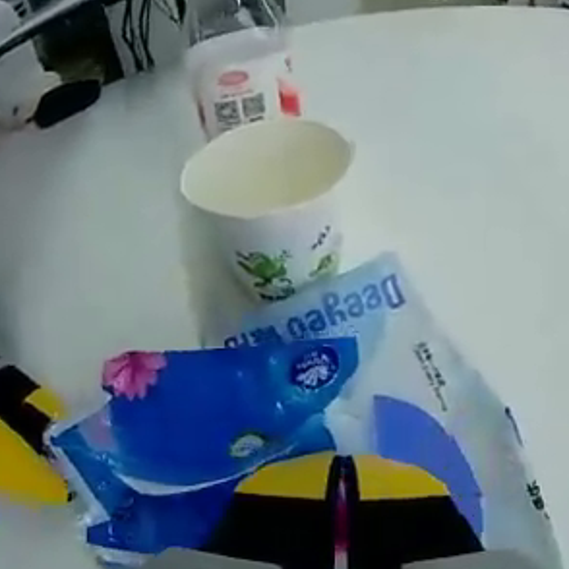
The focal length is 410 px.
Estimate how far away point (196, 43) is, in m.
0.159
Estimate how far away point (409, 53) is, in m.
0.411
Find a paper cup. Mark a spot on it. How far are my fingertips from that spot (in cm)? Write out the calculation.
Where the fingertips would meet: pixel (371, 442), depth ≈ 12.8 cm
Paper cup: pixel (262, 182), depth ≈ 18.9 cm
Ahead = object depth − fingertip depth = 18.9 − 12.8 = 6.1 cm
Right of the fingertips ≈ -4.7 cm
Down from the fingertips ≈ -10.0 cm
Straight-line distance = √(ahead² + right² + down²) = √(6.1² + (-4.7)² + (-10.0)²) = 12.6 cm
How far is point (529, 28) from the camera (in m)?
0.491
